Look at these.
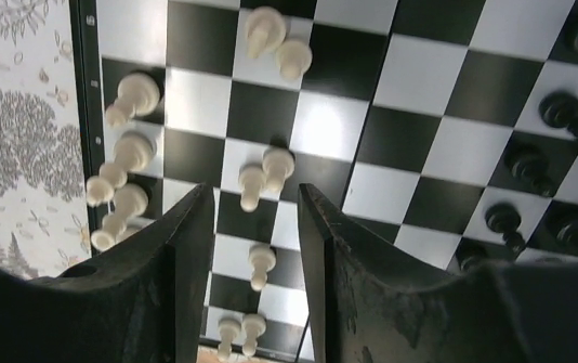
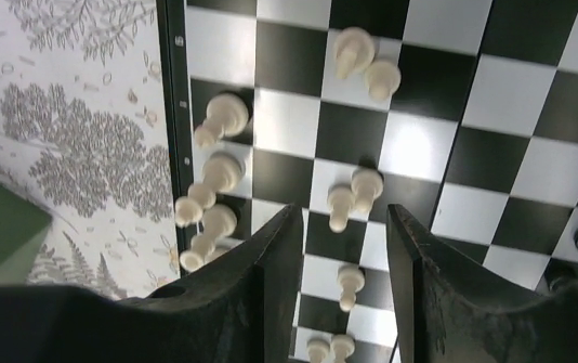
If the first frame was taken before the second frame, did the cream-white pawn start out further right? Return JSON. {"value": "no"}
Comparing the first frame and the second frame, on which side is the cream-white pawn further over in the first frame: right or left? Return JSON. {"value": "left"}
